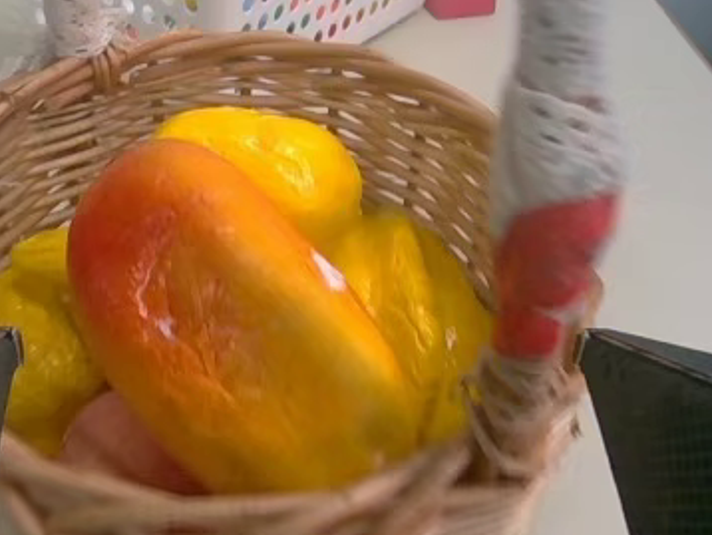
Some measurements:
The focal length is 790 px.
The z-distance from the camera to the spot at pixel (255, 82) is 273 mm.
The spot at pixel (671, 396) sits 84 mm from the camera.
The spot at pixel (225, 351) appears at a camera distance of 163 mm.
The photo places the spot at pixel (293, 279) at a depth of 164 mm.
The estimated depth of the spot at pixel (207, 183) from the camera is 172 mm.
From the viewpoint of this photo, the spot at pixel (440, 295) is 240 mm away.
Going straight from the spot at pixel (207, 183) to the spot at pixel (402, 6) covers 354 mm.
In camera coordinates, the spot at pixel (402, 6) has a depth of 492 mm.
